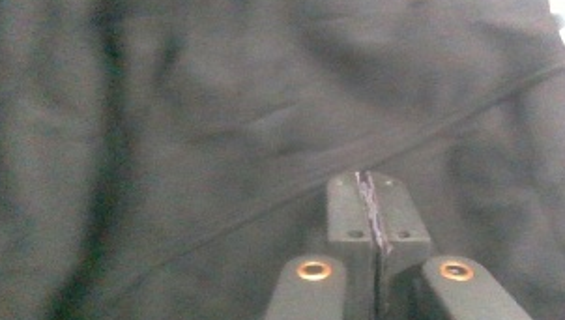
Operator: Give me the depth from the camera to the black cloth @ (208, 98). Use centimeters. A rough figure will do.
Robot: Approximately 17 centimeters.
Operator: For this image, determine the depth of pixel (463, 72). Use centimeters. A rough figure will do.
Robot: About 17 centimeters.
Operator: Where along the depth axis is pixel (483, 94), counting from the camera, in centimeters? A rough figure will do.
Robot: The depth is 17 centimeters.
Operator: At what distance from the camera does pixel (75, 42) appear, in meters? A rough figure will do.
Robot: Estimated at 0.18 meters.
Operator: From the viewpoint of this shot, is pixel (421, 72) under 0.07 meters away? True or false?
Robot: false
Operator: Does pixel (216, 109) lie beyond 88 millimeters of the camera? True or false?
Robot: true
